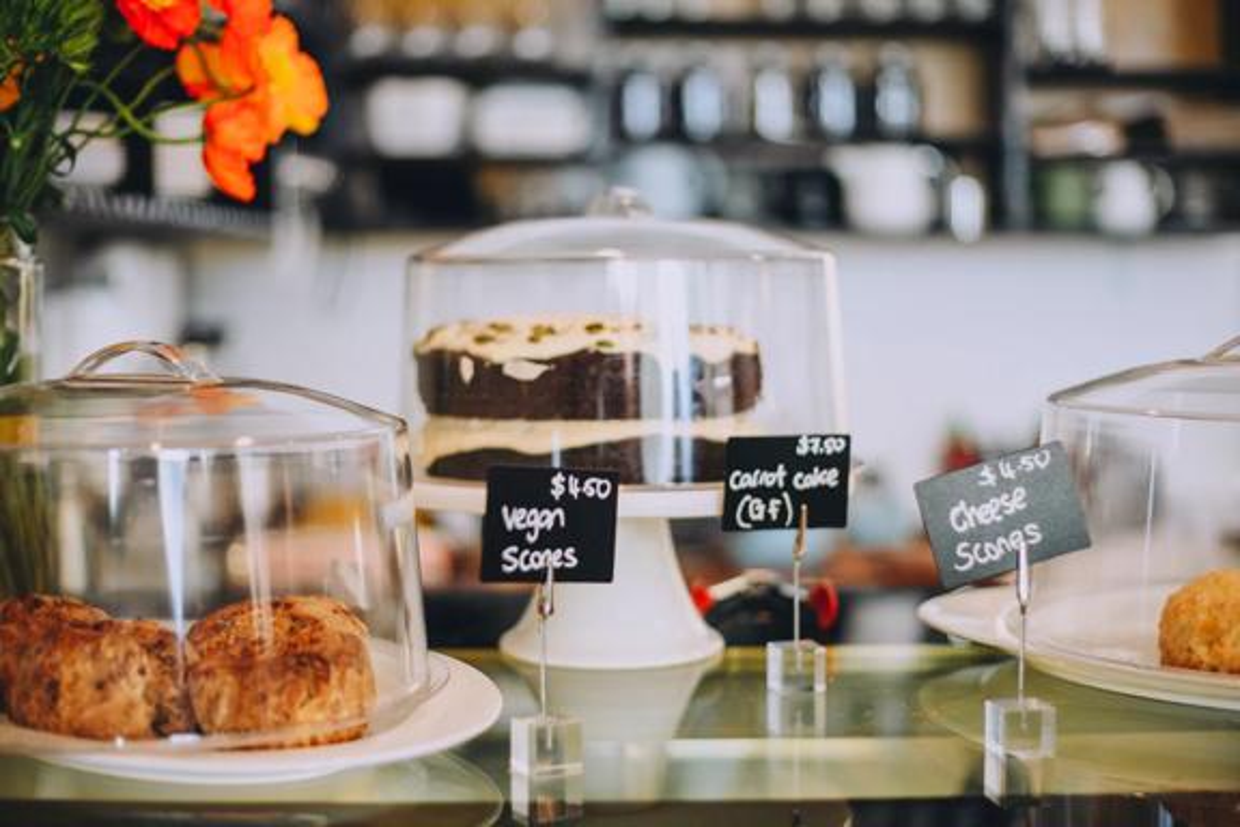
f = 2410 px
Guess how far the chocolate cake is from the lens.
(a) 0.81 m (b) 1.51 m
Answer:
(b)
What depth does the camera see the point at (597, 281) at?
(a) 1.57 m (b) 6.58 m (c) 0.77 m (d) 3.22 m
Answer:
(a)
Tell me if the glass cake cover at pixel (618, 345) is beyond 0.8 m from the camera.
(a) Yes (b) No
Answer:
(a)
Is the gap between the camera and the point at (78, 623) smaller than 2 m?
(a) No (b) Yes
Answer:
(b)
distance camera the white plate at pixel (306, 763)
(a) 1.19 m (b) 0.80 m (c) 0.55 m
Answer:
(a)
Tell me how far into the scene the white cake stand at pixel (621, 604) sits, measured from the camera.
(a) 0.66 m (b) 1.51 m (c) 1.00 m (d) 0.44 m
Answer:
(b)
Taking the point at (231, 623) as the reference, how far behind it is the cake dome lid at pixel (616, 240) in depth?
(a) 0.68 m (b) 0.36 m (c) 1.28 m (d) 2.40 m
Answer:
(b)
Please tell me the depth of the point at (791, 388) as seen from the camera.
(a) 0.83 m (b) 0.43 m (c) 1.62 m
Answer:
(c)
